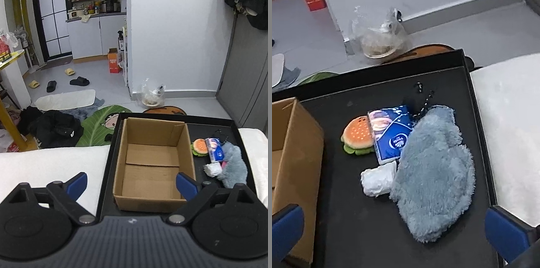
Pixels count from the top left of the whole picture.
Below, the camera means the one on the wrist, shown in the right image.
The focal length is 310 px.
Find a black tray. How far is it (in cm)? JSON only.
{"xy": [426, 259], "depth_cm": 31.3}
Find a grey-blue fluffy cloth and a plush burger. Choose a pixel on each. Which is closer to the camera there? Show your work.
Grey-blue fluffy cloth: at (436, 177), depth: about 30.7 cm
Plush burger: at (358, 134), depth: about 40.8 cm
Comparison: 30.7 < 40.8
Closer to the camera: grey-blue fluffy cloth
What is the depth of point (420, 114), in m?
0.41
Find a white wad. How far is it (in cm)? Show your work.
Location: (378, 182)
Edges: (377, 168), (384, 194)
Size in the image = sqrt((384 - 377)^2 + (194 - 168)^2) = 27 px
Real size: about 3.2 cm
Depth = focal length * real size / size in the image = 310 * 3.2 / 27 = 36.7 cm
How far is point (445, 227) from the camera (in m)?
0.30
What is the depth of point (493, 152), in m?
0.36
